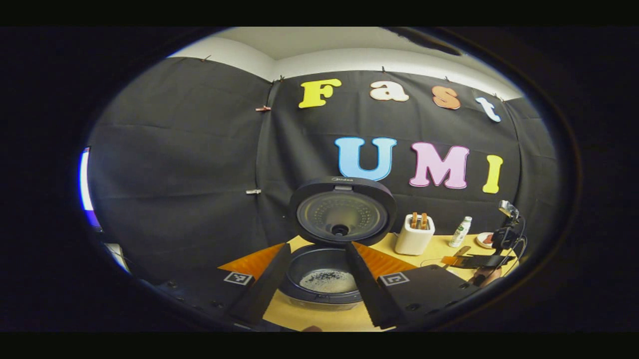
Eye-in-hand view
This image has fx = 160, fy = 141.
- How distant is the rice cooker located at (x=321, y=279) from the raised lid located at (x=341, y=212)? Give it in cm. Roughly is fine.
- 24 cm
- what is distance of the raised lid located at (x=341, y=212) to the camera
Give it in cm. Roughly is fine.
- 38 cm
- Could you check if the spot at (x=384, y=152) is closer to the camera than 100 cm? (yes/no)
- Yes
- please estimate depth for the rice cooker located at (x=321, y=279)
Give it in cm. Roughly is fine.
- 39 cm
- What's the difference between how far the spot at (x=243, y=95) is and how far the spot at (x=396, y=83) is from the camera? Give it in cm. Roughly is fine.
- 14 cm
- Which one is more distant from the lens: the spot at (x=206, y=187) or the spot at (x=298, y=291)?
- The spot at (x=206, y=187)
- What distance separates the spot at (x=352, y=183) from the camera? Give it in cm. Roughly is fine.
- 30 cm
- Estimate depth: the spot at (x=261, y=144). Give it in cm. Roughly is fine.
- 107 cm
